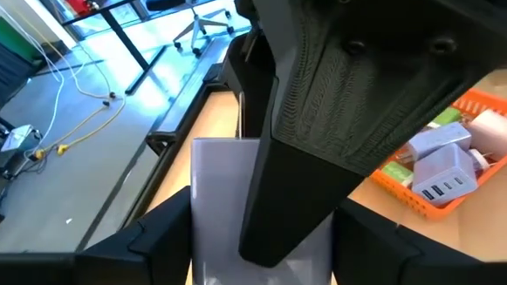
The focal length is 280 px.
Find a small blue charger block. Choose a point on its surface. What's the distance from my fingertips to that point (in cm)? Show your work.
Where the fingertips would meet: pixel (256, 199), depth ≈ 11.0 cm
Small blue charger block: pixel (446, 181), depth ≈ 25.7 cm
Forward = object depth − fingertip depth = 25.7 − 11.0 = 14.7 cm
Right of the fingertips ≈ 18.8 cm
Down from the fingertips ≈ 1.0 cm
Total distance = √(forward² + right² + down²) = √(14.7² + 18.8² + 1.0²) = 23.9 cm
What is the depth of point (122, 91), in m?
2.836
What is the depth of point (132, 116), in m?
2.474
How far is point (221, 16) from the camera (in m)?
2.881
